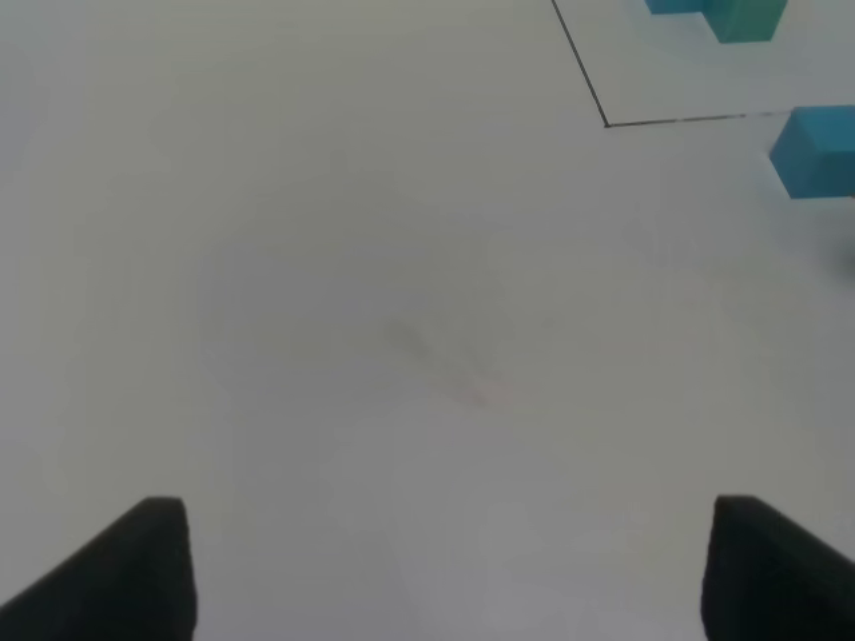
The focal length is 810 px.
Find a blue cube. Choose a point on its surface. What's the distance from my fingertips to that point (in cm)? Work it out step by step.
Where the fingertips would meet: at (457, 523), depth ~ 12.4 cm
Blue cube: at (818, 151), depth ~ 48.4 cm
Forward = object depth - fingertip depth = 48.4 - 12.4 = 36.0 cm
Right of the fingertips ~ 22.3 cm
Down from the fingertips ~ -13.3 cm
Distance = sqrt(forward**2 + right**2 + down**2) = sqrt(36.0**2 + 22.3**2 + (-13.3)**2) = 44.4 cm
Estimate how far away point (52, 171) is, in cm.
45.9
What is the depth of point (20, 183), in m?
0.45
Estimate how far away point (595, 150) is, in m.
0.52
